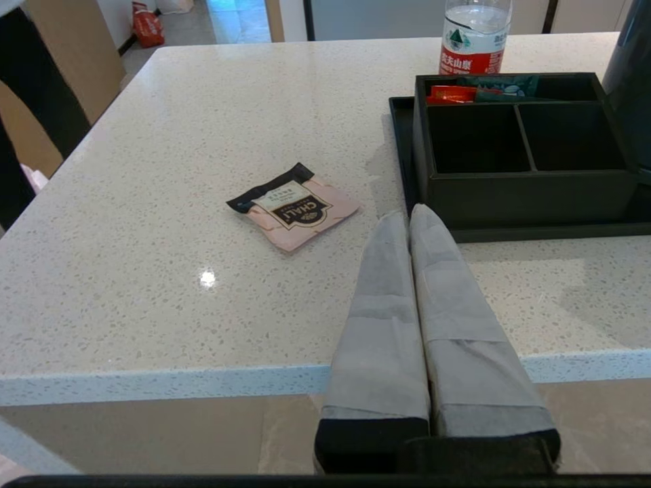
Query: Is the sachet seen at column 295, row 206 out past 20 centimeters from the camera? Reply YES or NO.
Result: YES.
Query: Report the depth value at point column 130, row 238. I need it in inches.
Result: 15.9 inches from the camera.
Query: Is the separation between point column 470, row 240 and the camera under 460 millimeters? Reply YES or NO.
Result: YES.
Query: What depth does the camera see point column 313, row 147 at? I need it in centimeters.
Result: Somewhere near 47.9 centimeters.
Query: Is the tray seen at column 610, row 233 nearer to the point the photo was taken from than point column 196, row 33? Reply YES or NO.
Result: YES.
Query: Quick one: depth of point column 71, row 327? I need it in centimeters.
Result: 34.1 centimeters, roughly.
